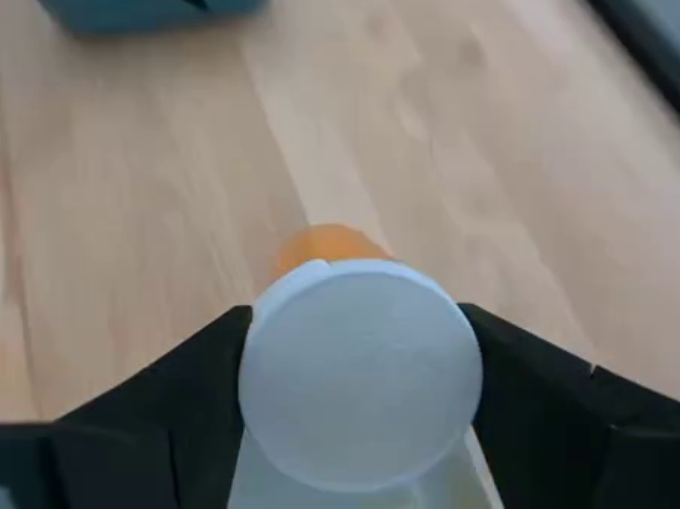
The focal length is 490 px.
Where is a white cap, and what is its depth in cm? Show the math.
Position in the image: (363, 358)
Edge pixels: (241, 376), (481, 376)
Span in the image = 481 − 241 = 240 px
Real span ≈ 4.4 cm
Distance from the camera = focal length × real span / span in the image = 490 × 4.4 / 240 = 9.0 cm
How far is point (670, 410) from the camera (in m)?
0.061
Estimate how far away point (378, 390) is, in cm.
8.7
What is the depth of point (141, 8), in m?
0.369
